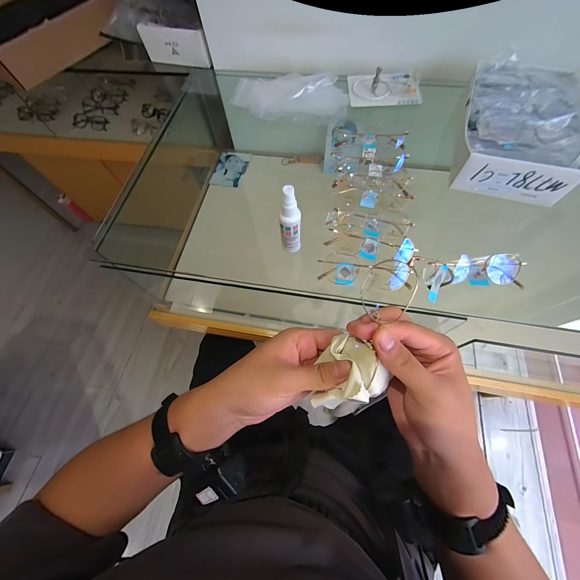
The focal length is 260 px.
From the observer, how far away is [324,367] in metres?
0.234

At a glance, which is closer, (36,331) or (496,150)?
(496,150)

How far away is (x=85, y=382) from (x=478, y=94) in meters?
1.654

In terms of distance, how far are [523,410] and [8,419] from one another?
2178mm

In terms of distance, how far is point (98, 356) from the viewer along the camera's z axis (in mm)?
1244

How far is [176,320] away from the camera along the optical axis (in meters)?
0.671

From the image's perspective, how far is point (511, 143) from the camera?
39.5 cm

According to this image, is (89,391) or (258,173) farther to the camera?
(89,391)

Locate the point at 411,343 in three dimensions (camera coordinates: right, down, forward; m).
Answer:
(0.102, 0.045, 0.221)

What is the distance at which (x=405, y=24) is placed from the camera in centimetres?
77.6

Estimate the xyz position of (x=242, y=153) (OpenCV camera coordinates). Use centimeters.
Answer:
(-14.9, -42.3, 81.5)

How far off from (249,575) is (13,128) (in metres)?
1.638

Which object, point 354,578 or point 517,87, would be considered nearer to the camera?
point 354,578

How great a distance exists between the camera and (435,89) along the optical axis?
558 millimetres

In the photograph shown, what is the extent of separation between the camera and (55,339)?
1266 mm

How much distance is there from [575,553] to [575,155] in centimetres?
140.2

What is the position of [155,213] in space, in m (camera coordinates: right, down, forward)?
(-0.376, -0.214, 0.733)

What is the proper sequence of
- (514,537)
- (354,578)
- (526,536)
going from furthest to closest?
(526,536) > (514,537) > (354,578)

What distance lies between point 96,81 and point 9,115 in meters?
0.420

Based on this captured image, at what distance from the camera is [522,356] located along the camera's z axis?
3.784 feet

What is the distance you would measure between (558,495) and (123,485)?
1524 mm

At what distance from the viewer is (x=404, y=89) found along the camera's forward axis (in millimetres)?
543

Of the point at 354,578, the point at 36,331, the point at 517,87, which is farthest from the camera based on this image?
the point at 36,331
